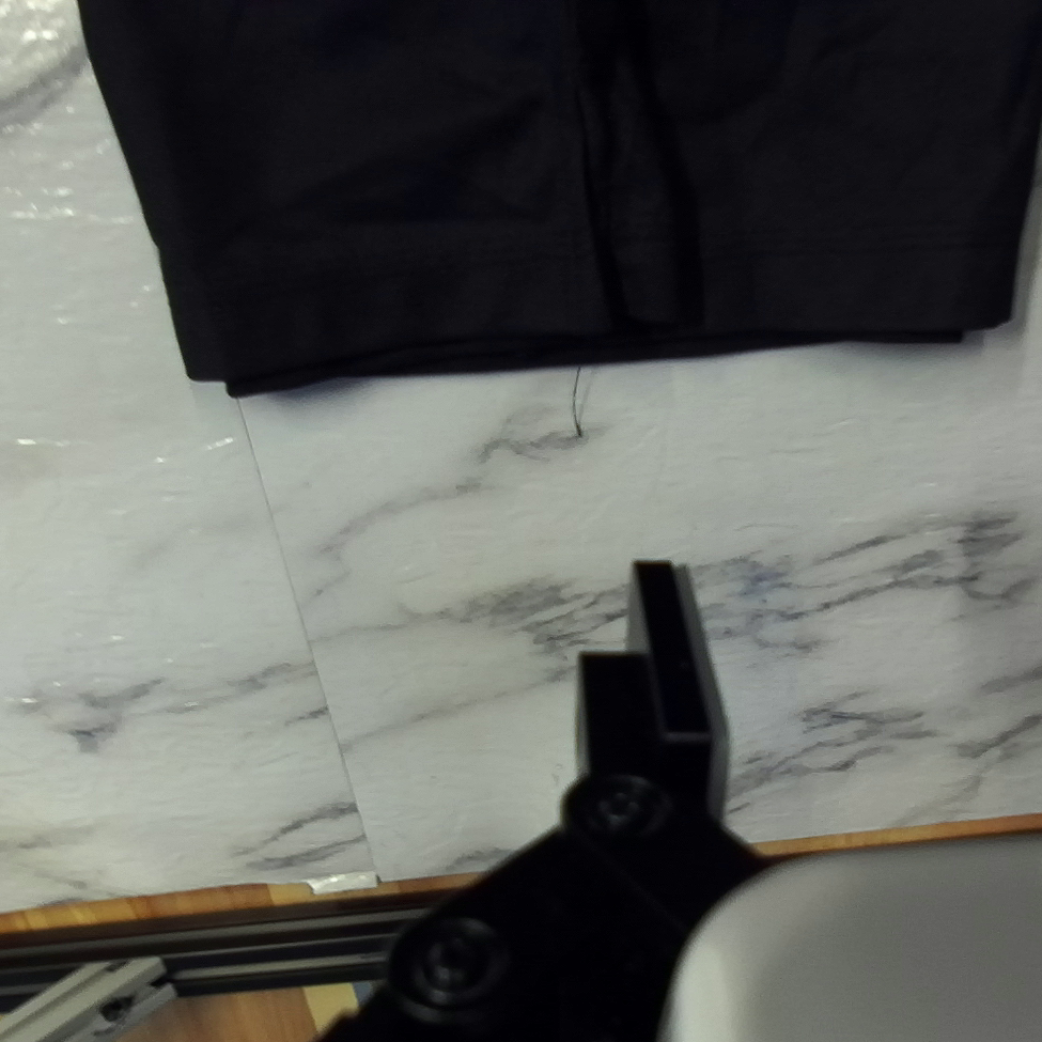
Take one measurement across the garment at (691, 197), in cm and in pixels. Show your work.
True span ≈ 20.5 cm
Opposite edges: (140, 197), (1027, 197)
Span in the image = 1027 - 140 = 887 px
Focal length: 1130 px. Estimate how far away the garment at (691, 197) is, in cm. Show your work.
Depth = focal length · true span / span in the image = 1130 · 20.5 / 887 = 26.1 cm
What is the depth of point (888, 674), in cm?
33.4
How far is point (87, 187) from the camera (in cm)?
28.2
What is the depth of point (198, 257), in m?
0.27
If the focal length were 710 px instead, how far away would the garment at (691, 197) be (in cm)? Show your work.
Depth = focal length · true span / span in the image = 710 · 20.5 / 887 = 16.4 cm
